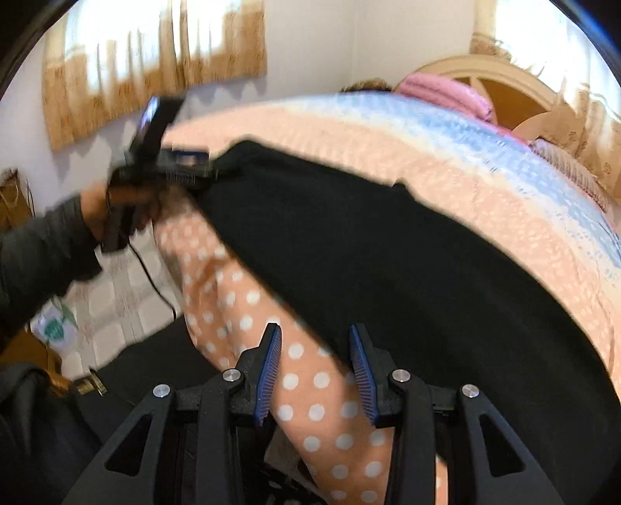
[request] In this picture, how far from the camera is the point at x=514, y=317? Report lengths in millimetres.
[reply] 122 millimetres
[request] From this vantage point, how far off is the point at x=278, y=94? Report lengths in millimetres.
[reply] 1590 millimetres
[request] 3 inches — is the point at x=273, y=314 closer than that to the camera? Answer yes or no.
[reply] no
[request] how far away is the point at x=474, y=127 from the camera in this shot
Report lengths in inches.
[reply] 29.7 inches
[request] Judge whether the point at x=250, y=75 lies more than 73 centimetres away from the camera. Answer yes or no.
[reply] yes
